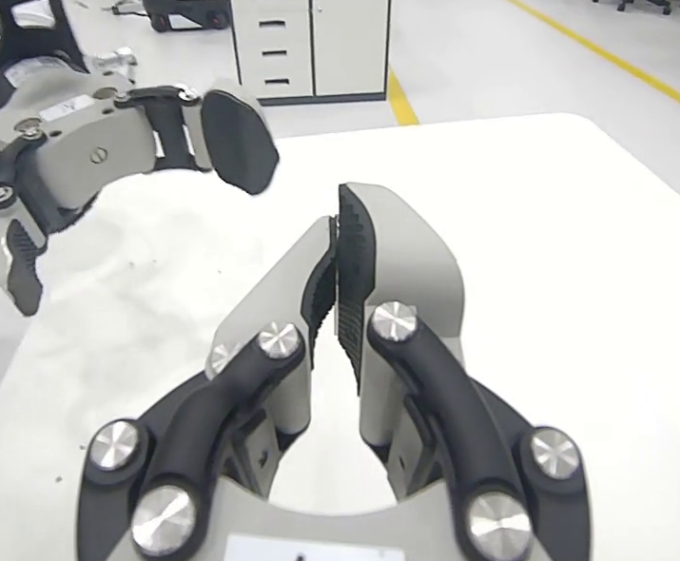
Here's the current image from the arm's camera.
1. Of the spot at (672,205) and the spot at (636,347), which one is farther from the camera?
spot at (672,205)
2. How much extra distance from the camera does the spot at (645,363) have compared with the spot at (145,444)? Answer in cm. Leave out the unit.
23.7
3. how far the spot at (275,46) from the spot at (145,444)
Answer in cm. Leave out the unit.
230.0
